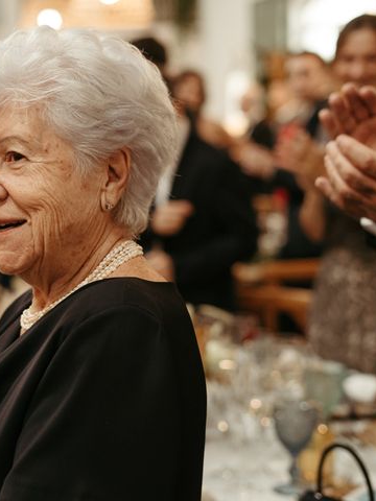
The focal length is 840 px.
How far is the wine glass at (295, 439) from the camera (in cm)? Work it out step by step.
Edges: (297, 399), (286, 495)
True size ~ 23.9 cm
Size in the image = sqrt((297 - 286)**2 + (495 - 399)**2) = 97 px
Depth = focal length * true size / size in the image = 840 * 23.9 / 97 = 207.0 cm
